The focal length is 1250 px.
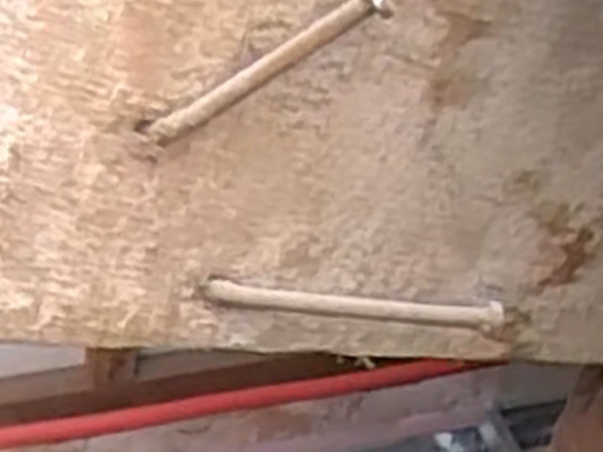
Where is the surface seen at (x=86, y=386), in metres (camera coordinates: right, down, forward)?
(-0.239, 0.178, 1.378)

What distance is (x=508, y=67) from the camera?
0.317 meters

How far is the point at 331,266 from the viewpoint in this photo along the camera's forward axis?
328mm

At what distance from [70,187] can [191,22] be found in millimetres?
47

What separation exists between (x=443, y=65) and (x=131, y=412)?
3.676 feet

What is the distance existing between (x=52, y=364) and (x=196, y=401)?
0.543 feet

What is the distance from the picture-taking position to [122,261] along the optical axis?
300 millimetres

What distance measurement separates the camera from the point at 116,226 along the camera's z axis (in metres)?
0.293

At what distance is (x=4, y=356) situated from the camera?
1312 mm

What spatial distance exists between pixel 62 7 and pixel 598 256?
18.4cm

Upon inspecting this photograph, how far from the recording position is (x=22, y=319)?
29.7cm

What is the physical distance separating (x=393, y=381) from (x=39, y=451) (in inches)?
16.52

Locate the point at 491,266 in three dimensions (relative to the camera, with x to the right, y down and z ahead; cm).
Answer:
(5.3, 1.1, 35.4)

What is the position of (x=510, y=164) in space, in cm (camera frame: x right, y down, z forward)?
(5.5, -1.6, 33.4)

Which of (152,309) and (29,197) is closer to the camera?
(29,197)

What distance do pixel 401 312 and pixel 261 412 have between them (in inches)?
43.71

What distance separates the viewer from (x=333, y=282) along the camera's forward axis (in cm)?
33.0

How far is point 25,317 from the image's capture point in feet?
0.974

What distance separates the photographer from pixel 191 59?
27.6 cm
